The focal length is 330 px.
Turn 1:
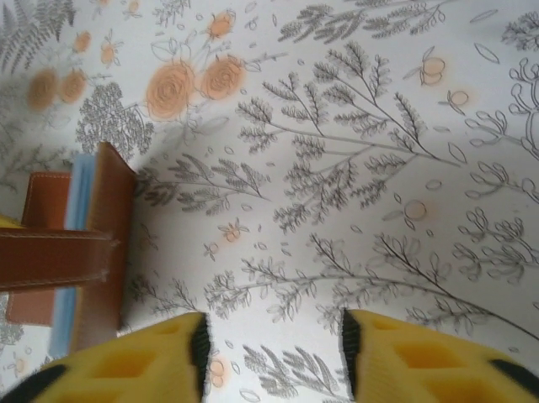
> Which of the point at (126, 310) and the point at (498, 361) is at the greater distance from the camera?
point at (126, 310)
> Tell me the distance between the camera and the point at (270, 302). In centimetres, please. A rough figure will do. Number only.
17
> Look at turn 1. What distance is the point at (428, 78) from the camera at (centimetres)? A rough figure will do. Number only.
15
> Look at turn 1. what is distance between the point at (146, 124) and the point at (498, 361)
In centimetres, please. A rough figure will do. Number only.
23
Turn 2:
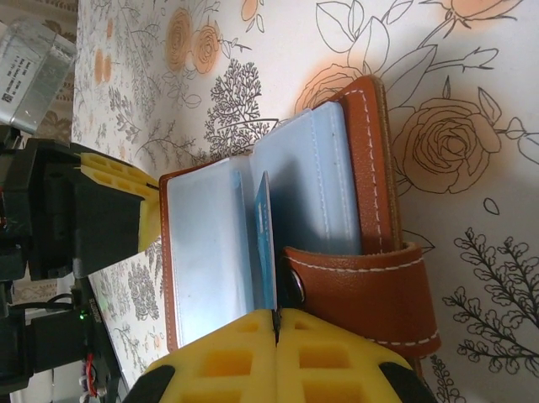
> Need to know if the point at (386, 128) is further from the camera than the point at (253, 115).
no
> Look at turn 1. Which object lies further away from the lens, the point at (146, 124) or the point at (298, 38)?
point at (146, 124)
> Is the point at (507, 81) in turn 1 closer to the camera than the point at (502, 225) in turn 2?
no
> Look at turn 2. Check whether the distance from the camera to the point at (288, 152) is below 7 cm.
no
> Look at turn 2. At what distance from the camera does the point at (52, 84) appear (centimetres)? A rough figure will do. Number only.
16
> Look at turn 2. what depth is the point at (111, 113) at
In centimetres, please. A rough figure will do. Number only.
34
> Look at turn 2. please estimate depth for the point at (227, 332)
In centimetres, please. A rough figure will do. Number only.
8
